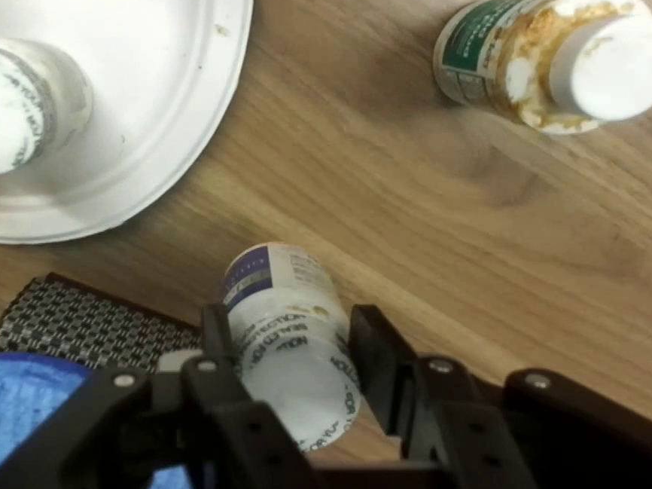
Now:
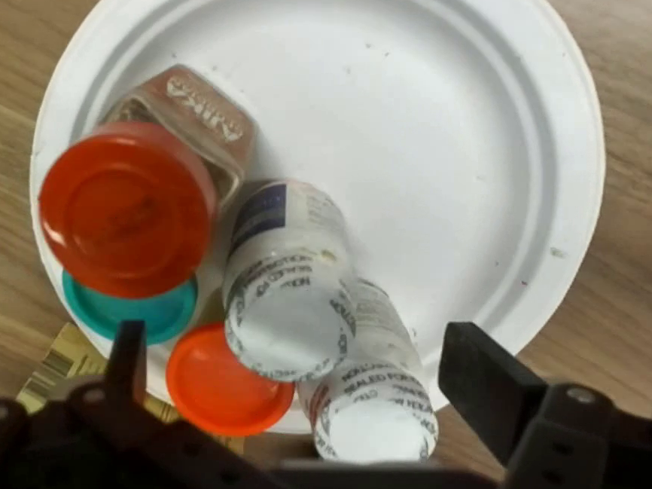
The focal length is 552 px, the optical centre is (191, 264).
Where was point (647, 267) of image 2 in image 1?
[321, 73]
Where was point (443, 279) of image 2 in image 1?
[144, 79]
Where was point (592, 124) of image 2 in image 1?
out of view
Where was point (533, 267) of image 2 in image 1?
[205, 48]
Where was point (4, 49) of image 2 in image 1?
out of view
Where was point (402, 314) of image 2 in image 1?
[111, 118]
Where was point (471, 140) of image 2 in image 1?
out of view
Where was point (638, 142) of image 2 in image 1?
out of view
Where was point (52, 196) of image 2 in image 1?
out of view
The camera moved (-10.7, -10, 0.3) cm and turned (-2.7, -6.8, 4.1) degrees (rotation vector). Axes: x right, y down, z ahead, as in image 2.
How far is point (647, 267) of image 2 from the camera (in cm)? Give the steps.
Same point in image 1: (321, 73)
Lens distortion: small
Corrected for the turn = (321, 73) rotated by (2.7, 6.8, -4.1) degrees = (380, 24)
Shift in x = 380 - 647 = -267 px
Pixels from centre = 380 - 191 = 189 px
Depth = (focal length · move right - pixels from centre · move ahead) / shift = (552 · (-10.7) - 189 · 0.3) / (-267) = (-5906.4 - 56.7) / (-267) = -5963.1 / (-267) = 22.3 cm
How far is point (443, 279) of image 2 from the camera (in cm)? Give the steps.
Same point in image 1: (144, 79)
Lens distortion: small
Corrected for the turn = (144, 79) rotated by (2.7, 6.8, -4.1) degrees = (195, 52)
Shift in x = 195 - 443 = -248 px
Pixels from centre = 195 - 191 = 4 px
Depth = (focal length · move right - pixels from centre · move ahead) / shift = (552 · (-10.7) - 4 · 0.3) / (-248) = (-5906.4 - 1.2) / (-248) = -5907.6 / (-248) = 23.8 cm
